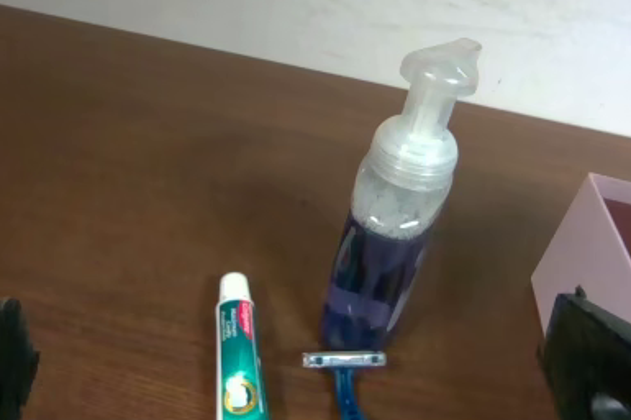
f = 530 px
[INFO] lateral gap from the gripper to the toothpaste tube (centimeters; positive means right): -2.8
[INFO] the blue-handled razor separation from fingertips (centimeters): 21.2
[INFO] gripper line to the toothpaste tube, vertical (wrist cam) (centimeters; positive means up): -14.4
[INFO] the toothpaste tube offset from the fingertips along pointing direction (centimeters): 11.4
